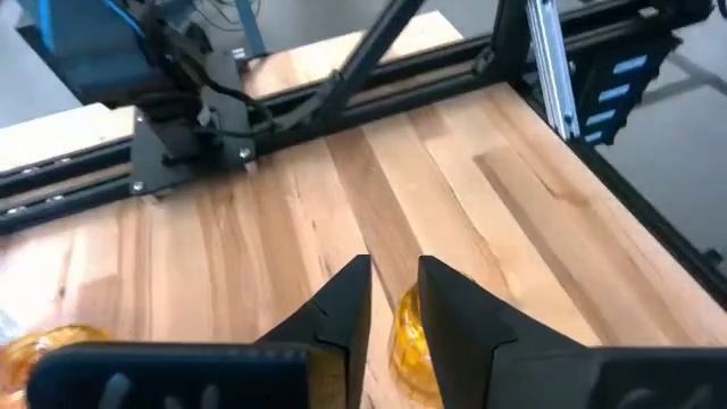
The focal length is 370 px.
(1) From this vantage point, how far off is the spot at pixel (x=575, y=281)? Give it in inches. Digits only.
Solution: 11.3
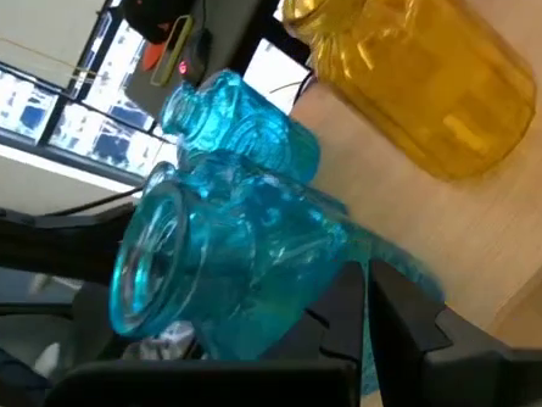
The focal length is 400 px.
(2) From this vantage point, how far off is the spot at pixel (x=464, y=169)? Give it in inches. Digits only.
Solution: 6.7
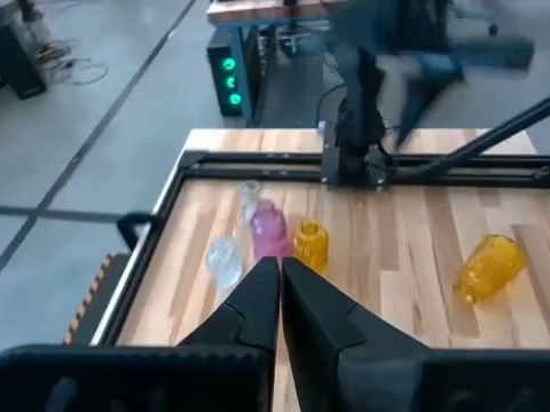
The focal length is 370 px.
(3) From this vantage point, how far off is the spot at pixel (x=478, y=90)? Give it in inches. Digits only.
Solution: 100.2
